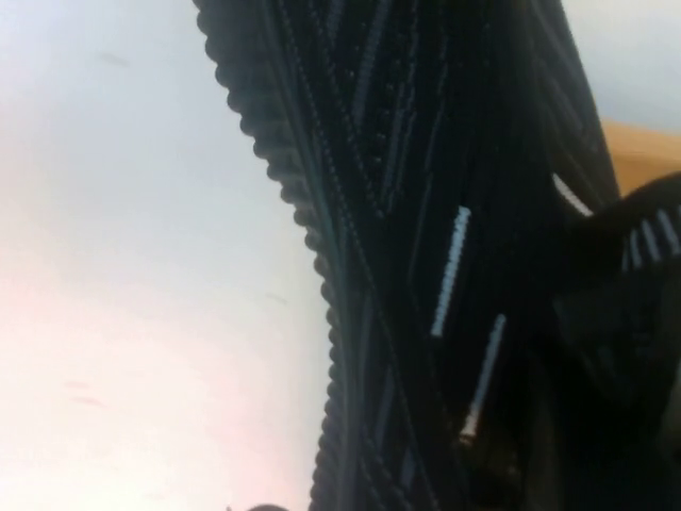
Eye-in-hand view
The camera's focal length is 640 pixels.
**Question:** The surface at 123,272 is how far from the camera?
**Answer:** The surface at 123,272 sits about 0.394 meters away.

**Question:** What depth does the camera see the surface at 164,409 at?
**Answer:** Approximately 0.378 meters.

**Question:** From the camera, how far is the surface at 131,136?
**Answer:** 0.420 meters, roughly.

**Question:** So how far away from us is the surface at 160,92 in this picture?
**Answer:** I'd estimate 0.435 meters.

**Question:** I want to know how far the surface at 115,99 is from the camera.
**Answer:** Roughly 0.424 meters from the viewpoint.

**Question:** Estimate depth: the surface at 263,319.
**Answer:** Around 0.409 meters.

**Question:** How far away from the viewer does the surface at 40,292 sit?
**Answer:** Somewhere near 0.377 meters.

